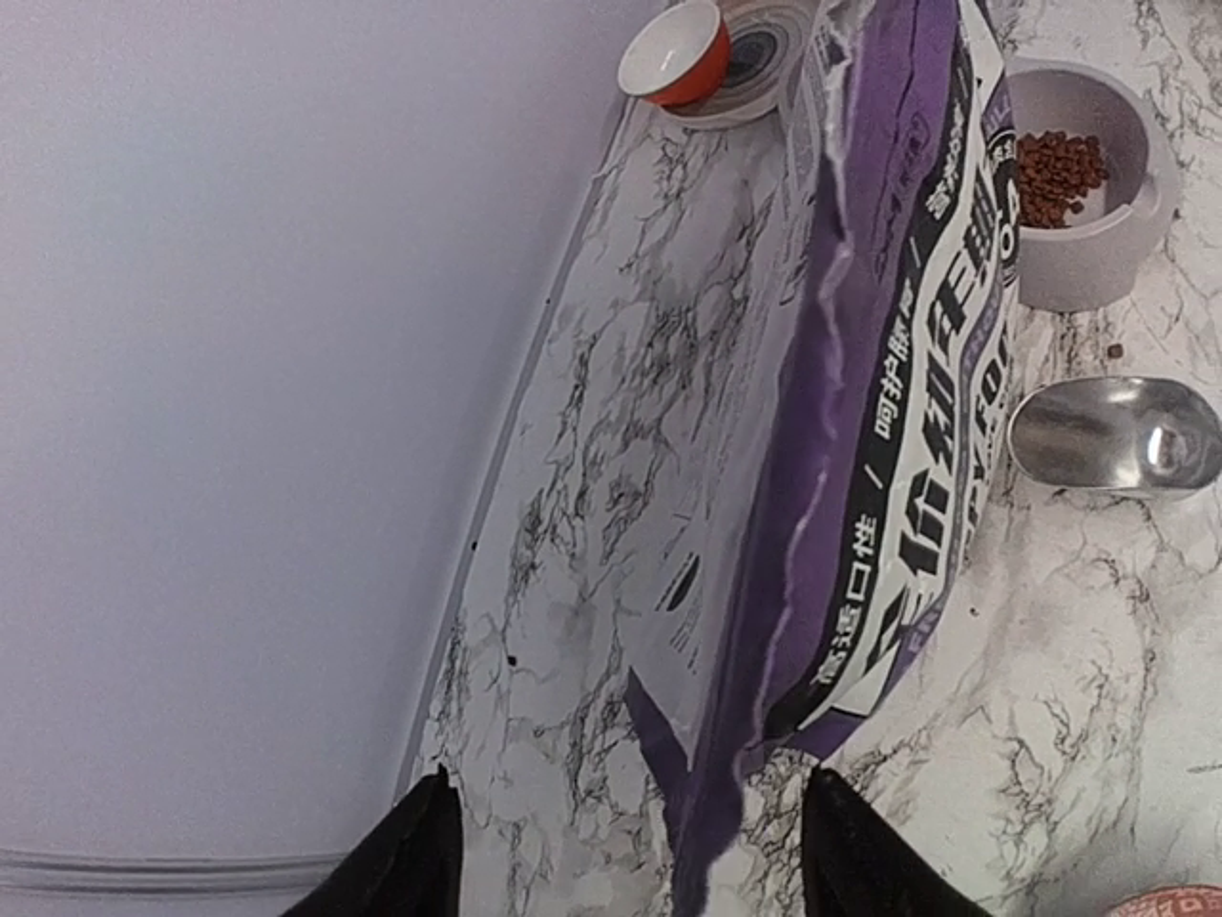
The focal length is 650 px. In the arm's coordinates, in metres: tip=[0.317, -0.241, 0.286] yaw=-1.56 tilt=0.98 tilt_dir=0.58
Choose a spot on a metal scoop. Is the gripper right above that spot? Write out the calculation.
Metal scoop: at (1127, 434)
Going straight down, the gripper lands at: (963, 703)
Error right in the picture ≈ 0.109 m
Error up in the picture ≈ 0.114 m
Picture right, in the arm's axes = (cos(yaw), sin(yaw)) = (cos(-1.56), sin(-1.56)) = (0.011, -1.000)
Picture up, in the arm's axes = (-sin(yaw), cos(yaw)) = (1.000, 0.011)
Move = error right × picture right + error up × picture up = 0.109 × (0.011, -1.000) + 0.114 × (1.000, 0.011) = (0.115, -0.108) m
Target = tip + move = (0.317, -0.241) + (0.115, -0.108) = (0.432, -0.349) m
Distance to move = √(0.115² + (-0.108)²) = 0.158 m
Lined up (within 0.02 m)? 0.158 ≥ 0.02, so no
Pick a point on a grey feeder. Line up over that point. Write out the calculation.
Grey feeder: at (1075, 268)
Going straight down, the gripper lands at: (963, 703)
Error right in the picture ≈ 0.111 m
Error up in the picture ≈ 0.208 m
Picture right, in the arm's axes = (cos(yaw), sin(yaw)) = (cos(-1.56), sin(-1.56)) = (0.011, -1.000)
Picture up, in the arm's axes = (-sin(yaw), cos(yaw)) = (1.000, 0.011)
Move = error right × picture right + error up × picture up = 0.111 × (0.011, -1.000) + 0.208 × (1.000, 0.011) = (0.209, -0.109) m
Target = tip + move = (0.317, -0.241) + (0.209, -0.109) = (0.526, -0.350) m
Distance to move = √(0.209² + (-0.109)²) = 0.236 m
Lined up before moving (within 0.02 m)? 0.236 ≥ 0.02, so no
